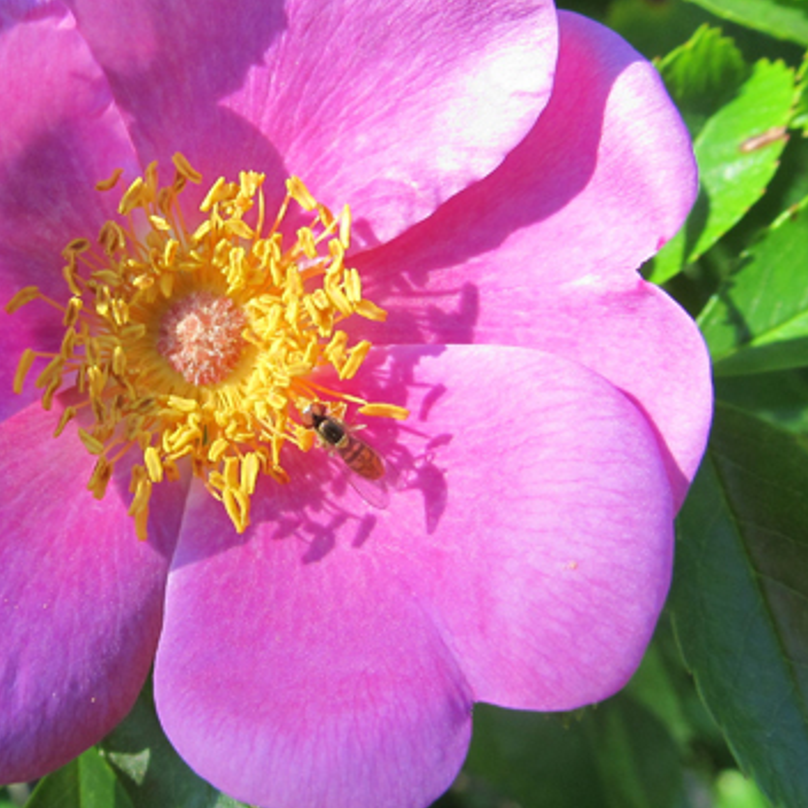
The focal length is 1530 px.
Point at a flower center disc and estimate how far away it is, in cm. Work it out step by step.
Location: (200, 331)
Edges: (90, 487), (315, 203)
Size in the image = √((315 - 90)² + (487 - 203)²) = 362 px
Real size ≈ 2.4 cm
Depth = focal length × real size / size in the image = 1530 × 2.4 / 362 = 10.1 cm
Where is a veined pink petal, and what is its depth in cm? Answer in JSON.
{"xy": [299, 12], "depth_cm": 9.1}
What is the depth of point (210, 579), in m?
0.09
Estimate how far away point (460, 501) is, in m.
0.09
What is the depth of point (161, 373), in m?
0.11
